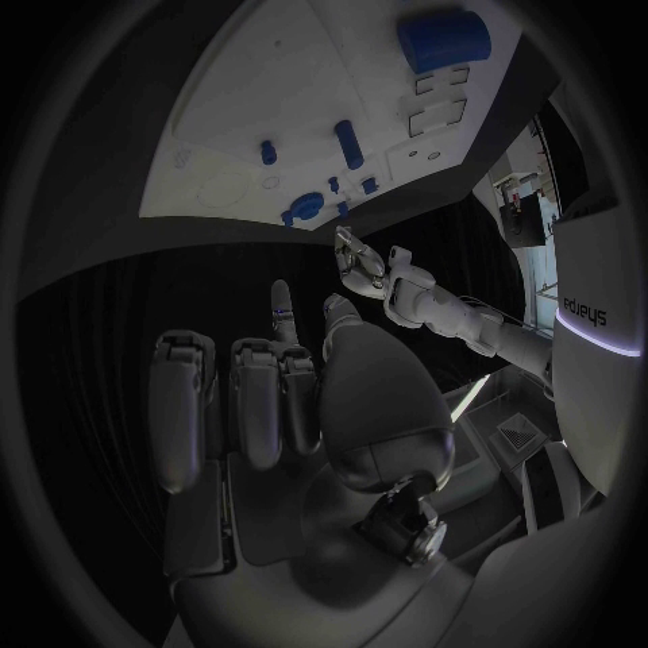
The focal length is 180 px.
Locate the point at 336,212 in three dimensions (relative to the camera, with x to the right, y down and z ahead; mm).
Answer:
(40, -212, 400)

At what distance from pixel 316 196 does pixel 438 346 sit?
117.6cm

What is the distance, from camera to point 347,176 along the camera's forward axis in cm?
24.1

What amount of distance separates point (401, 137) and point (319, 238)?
17.44 inches

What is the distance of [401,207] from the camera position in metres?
0.51

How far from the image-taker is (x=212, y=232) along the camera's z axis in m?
0.27

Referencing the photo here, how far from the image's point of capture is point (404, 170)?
0.26 meters

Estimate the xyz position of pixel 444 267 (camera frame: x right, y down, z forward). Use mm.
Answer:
(816, -292, 999)

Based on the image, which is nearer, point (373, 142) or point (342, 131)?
point (342, 131)

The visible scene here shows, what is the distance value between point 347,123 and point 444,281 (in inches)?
46.67

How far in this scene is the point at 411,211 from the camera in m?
0.58

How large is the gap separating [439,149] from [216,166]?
1.025ft

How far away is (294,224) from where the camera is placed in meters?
0.38

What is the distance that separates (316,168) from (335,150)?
5.2cm

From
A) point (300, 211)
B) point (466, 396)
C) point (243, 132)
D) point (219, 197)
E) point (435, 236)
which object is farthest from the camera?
point (466, 396)

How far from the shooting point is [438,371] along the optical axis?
1.12 m

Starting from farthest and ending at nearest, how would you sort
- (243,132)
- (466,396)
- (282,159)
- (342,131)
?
(466,396) > (282,159) > (342,131) > (243,132)

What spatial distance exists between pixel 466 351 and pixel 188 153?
5.062 feet

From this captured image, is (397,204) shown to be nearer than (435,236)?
Yes

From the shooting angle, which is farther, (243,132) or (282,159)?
(282,159)

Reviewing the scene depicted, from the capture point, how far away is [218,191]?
0.565 feet

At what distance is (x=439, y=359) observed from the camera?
109.7 cm

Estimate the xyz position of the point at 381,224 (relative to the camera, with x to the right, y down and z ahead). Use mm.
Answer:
(256, -331, 688)
